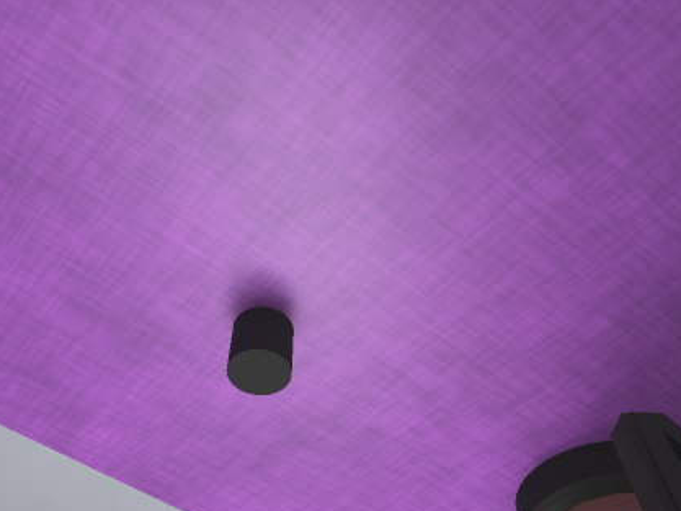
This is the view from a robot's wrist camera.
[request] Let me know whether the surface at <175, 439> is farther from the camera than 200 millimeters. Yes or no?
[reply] Yes
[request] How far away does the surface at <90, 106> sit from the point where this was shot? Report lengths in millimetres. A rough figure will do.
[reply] 232 millimeters
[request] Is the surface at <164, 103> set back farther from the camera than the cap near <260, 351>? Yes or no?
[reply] No
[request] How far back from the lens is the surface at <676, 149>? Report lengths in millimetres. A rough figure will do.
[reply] 249 millimeters
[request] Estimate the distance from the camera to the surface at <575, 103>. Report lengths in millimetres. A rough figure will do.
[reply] 237 millimeters
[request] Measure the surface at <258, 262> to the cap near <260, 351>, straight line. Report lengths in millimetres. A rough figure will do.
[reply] 36 millimeters
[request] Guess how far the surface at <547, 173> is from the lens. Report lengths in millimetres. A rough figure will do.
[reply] 254 millimeters
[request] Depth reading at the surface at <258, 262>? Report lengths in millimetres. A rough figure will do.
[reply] 276 millimeters
